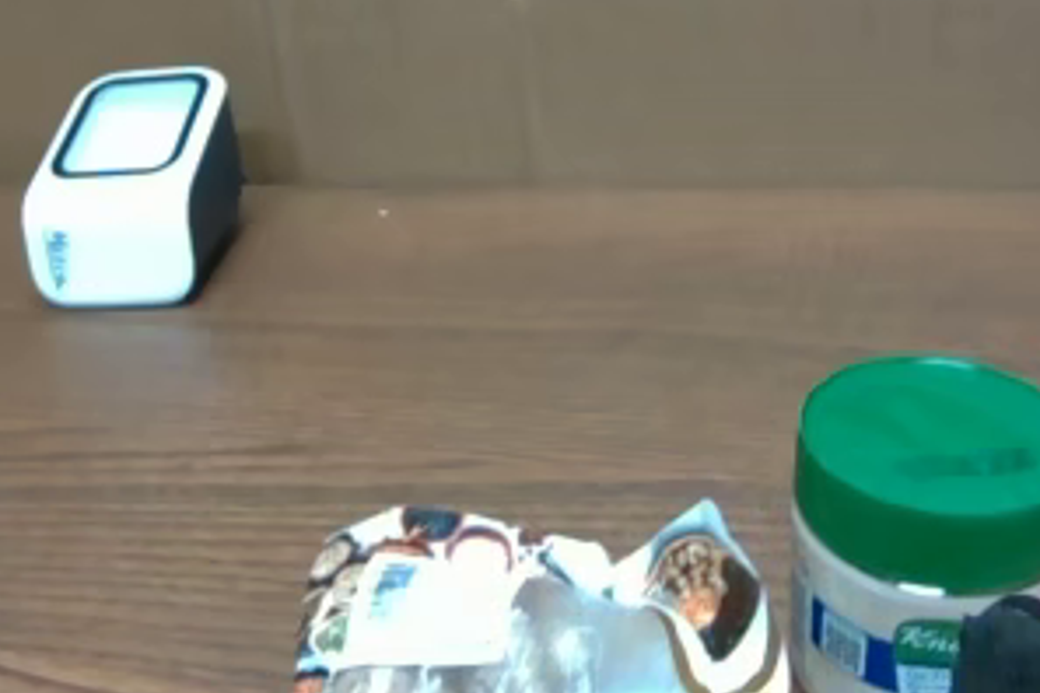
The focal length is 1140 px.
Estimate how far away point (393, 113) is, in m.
0.676
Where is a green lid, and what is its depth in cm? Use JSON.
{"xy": [943, 449], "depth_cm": 26.9}
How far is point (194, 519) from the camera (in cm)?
41.8
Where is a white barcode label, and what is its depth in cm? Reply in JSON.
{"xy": [428, 610], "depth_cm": 30.8}
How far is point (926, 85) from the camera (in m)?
0.575
